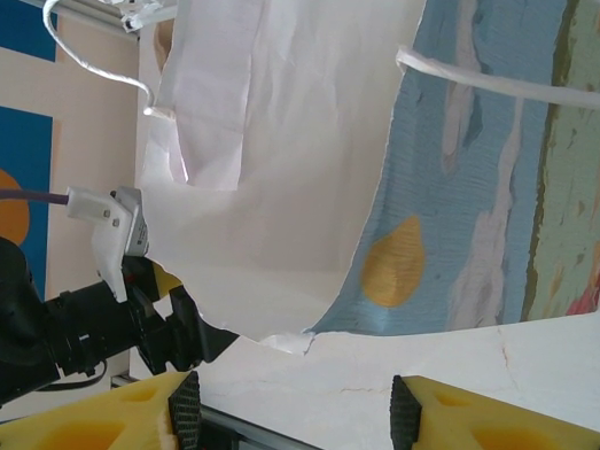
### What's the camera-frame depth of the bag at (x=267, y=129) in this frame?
9.7 inches.

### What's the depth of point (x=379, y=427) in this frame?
16.4 inches.

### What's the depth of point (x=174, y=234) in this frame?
8.4 inches.

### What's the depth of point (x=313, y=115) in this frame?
10.5 inches.

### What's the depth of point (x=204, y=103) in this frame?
8.7 inches.

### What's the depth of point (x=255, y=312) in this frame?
6.9 inches.

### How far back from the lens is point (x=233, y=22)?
8.8 inches.

